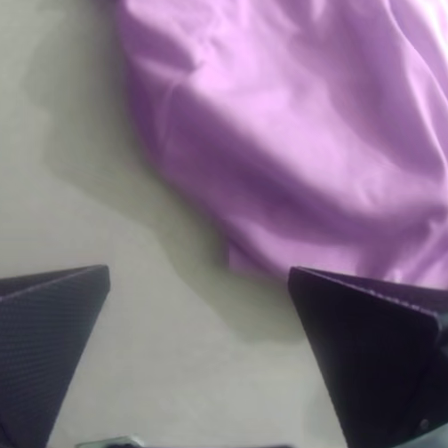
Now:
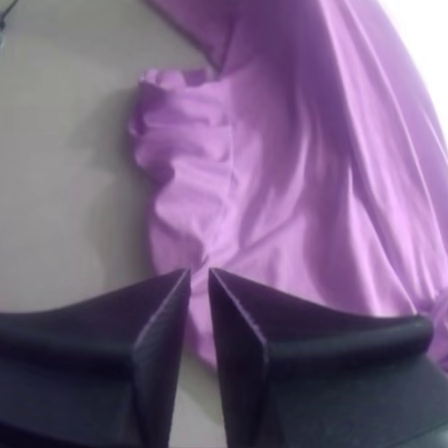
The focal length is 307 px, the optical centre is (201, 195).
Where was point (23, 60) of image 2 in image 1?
out of view
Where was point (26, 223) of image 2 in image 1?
out of view
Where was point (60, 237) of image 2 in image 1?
[6, 94]
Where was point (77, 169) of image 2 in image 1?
[32, 13]
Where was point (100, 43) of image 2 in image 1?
out of view
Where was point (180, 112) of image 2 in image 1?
out of view
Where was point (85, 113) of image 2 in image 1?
out of view
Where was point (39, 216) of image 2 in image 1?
out of view
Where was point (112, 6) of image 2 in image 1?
out of view
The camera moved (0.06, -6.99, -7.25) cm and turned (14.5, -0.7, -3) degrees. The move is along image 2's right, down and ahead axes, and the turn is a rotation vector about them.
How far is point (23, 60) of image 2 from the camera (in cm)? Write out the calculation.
Same point in image 1: out of view, so can't triangulate
Depth ≈ 33.4 cm
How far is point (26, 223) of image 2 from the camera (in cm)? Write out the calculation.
Same point in image 1: out of view, so can't triangulate
Depth ≈ 26.4 cm
